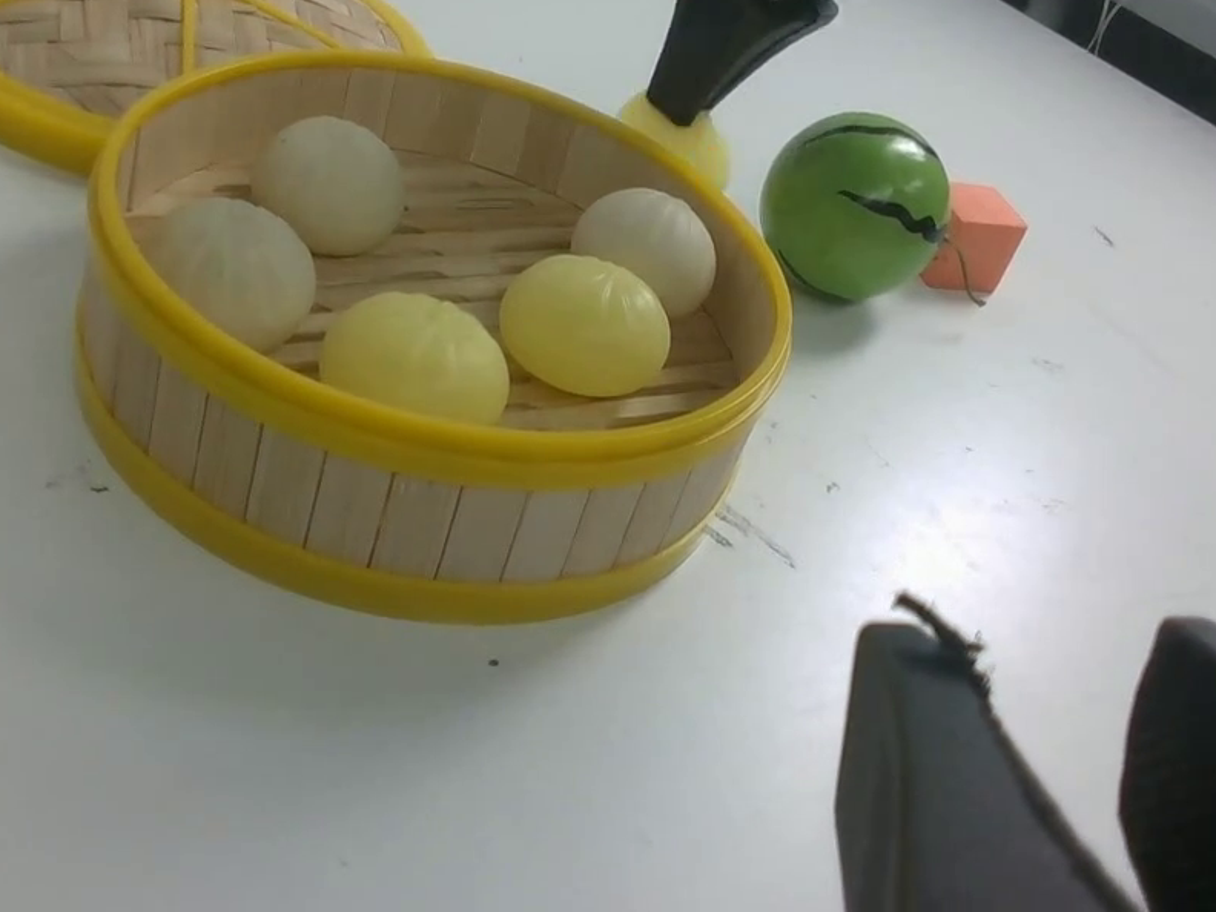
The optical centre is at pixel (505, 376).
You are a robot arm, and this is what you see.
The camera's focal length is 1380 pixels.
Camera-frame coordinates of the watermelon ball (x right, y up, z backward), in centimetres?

(13.7, 7.7, -54.2)

